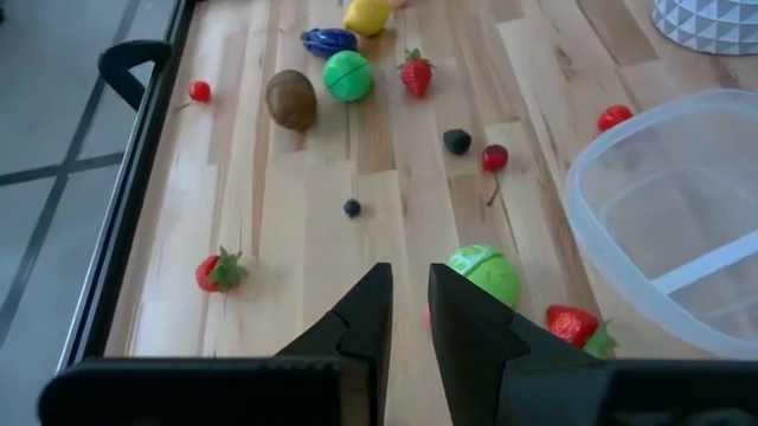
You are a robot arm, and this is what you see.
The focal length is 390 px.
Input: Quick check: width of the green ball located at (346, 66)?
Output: 4.8 cm
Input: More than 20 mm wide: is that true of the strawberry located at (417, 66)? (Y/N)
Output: Y
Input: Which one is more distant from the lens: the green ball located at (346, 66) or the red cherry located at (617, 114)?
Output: The green ball lies farther out.
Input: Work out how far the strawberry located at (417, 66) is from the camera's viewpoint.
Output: It's roughly 38.0 cm from the lens.
